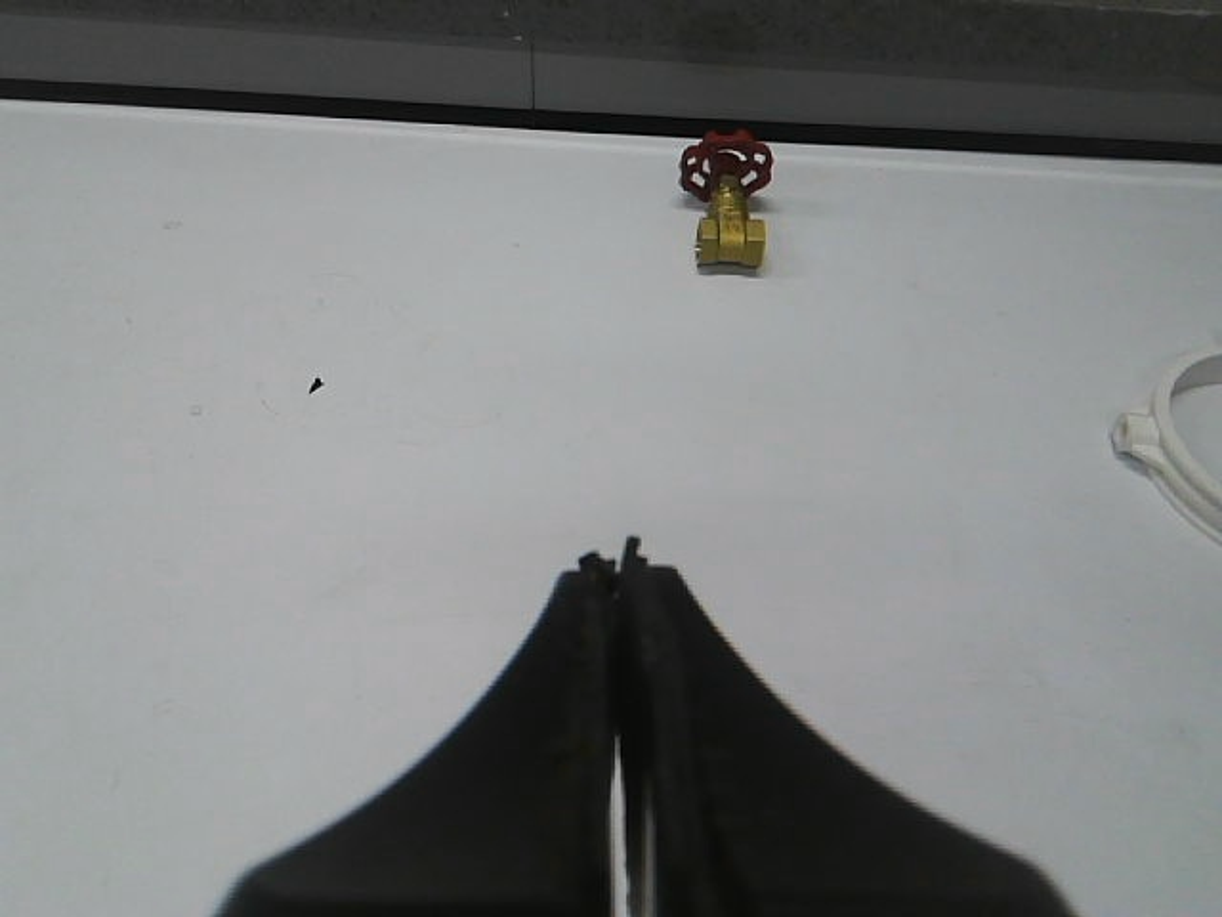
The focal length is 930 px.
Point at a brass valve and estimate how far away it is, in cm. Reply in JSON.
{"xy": [728, 167], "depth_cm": 51.4}
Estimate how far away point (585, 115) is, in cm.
58.3
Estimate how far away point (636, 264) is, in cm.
50.0
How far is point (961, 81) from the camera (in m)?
0.558
